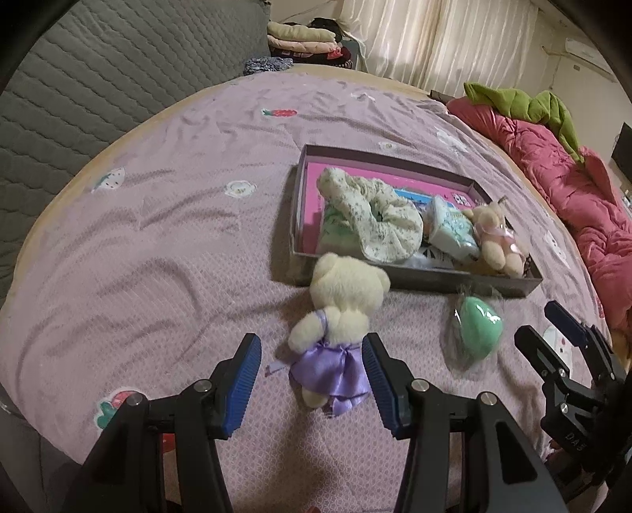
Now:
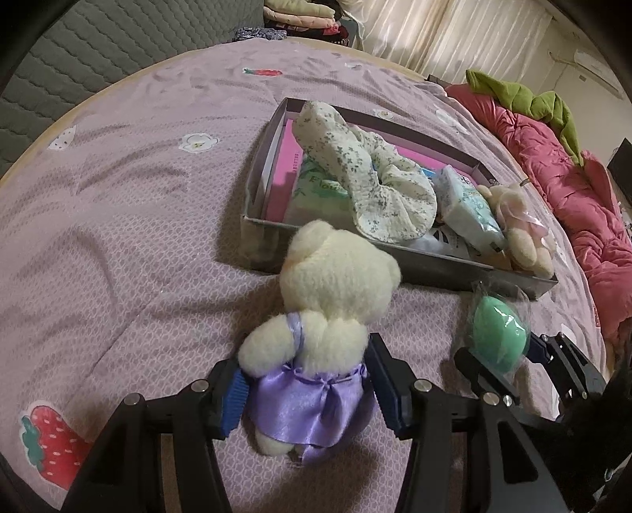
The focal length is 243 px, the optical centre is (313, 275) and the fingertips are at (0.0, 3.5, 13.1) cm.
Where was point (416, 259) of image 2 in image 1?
[408, 272]
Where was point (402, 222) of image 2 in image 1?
[396, 248]
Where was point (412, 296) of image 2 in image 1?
[408, 298]
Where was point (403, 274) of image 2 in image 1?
[392, 282]
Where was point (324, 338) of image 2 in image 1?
[339, 323]
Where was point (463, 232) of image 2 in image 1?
[445, 249]
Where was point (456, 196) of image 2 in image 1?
[437, 223]
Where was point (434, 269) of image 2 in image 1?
[422, 278]
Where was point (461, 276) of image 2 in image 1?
[446, 282]
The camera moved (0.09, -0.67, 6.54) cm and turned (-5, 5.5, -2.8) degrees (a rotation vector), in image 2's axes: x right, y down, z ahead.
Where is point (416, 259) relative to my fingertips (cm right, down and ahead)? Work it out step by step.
In image 1: (408, 272)
Lens distortion: small
Without the rotation = (408, 272) rotated by (5, -5.5, 2.8) degrees = (383, 255)
Shift in x = 383 - 416 = -33 px
Pixels from centre = 383 - 313 = 70 px
Depth = (focal length × move right - pixels from centre × move ahead) / shift = (243 × 0.09 - 70 × 6.54) / (-33) = (21.87 - 457.8) / (-33) = -435.93 / (-33) = 13.2 cm
Right of the camera ≈ 6.0 cm
Down from the camera ≈ -0.9 cm
From the fingertips = (right, down, depth) - fingertips = (6.0, -0.9, 13.2) - (0.0, 3.5, 13.1) = (6.0, -4.4, 0.1) cm
Between the fingers? no
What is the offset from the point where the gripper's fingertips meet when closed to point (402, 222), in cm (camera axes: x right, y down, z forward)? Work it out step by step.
In image 1: (396, 248)
Lens distortion: small
Without the rotation = (396, 248) rotated by (5, -5.5, 2.8) degrees = (373, 231)
Shift in x = 373 - 402 = -29 px
Pixels from centre = 373 - 313 = 60 px
Depth = (focal length × move right - pixels from centre × move ahead) / shift = (243 × 0.09 - 60 × 6.54) / (-29) = (21.87 - 392.4) / (-29) = -370.53 / (-29) = 12.8 cm
Right of the camera ≈ 5.0 cm
Down from the camera ≈ -3.0 cm
From the fingertips = (right, down, depth) - fingertips = (5.0, -3.0, 12.8) - (0.0, 3.5, 13.1) = (5.0, -6.5, -0.3) cm
Between the fingers? no
